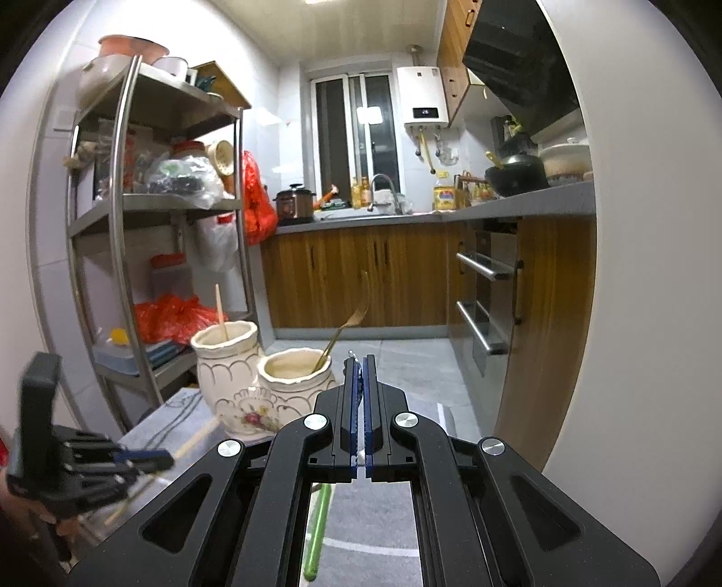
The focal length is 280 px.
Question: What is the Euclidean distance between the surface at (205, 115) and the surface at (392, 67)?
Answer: approximately 1.93 meters

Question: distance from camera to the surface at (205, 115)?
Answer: approximately 0.75 meters

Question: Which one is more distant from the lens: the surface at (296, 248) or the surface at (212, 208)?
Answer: the surface at (296, 248)

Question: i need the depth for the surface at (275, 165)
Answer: approximately 1.98 meters

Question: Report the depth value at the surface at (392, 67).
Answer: approximately 1.82 meters

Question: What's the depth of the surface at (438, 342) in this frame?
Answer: approximately 1.72 meters

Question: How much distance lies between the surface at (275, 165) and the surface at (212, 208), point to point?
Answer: approximately 1.49 meters

